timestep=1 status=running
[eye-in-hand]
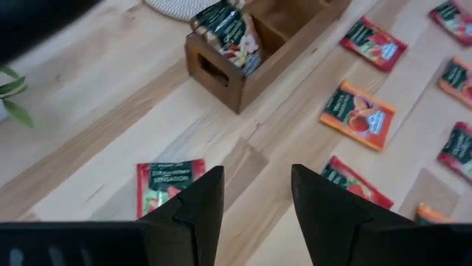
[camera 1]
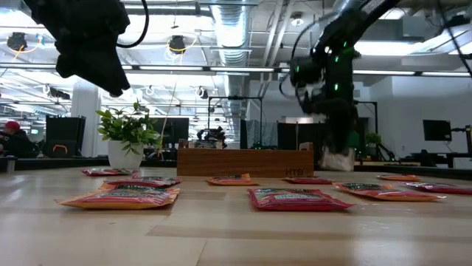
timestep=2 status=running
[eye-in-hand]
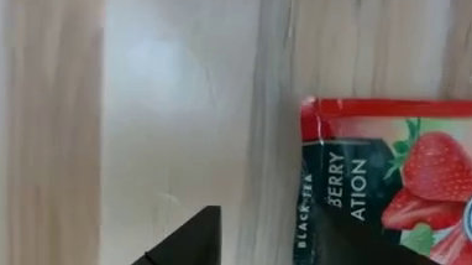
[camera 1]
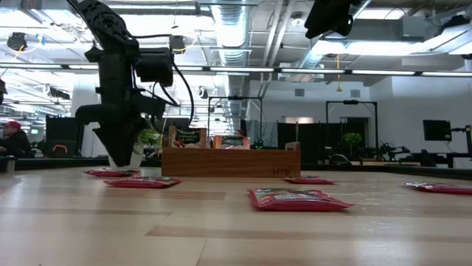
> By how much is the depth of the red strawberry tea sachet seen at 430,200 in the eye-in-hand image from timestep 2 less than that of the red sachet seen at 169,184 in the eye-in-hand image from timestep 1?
114 mm
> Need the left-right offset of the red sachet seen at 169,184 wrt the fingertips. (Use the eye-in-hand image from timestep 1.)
left: 75 mm
